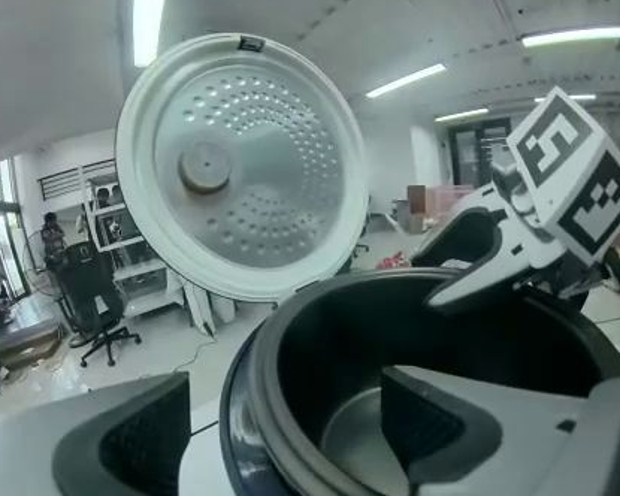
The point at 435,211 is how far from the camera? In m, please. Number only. 1.98
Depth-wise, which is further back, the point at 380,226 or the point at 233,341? point at 380,226
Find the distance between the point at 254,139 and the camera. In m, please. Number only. 0.20
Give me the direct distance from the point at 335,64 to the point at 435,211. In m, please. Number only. 2.52
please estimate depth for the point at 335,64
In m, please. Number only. 2.77
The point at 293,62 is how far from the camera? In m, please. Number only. 0.21
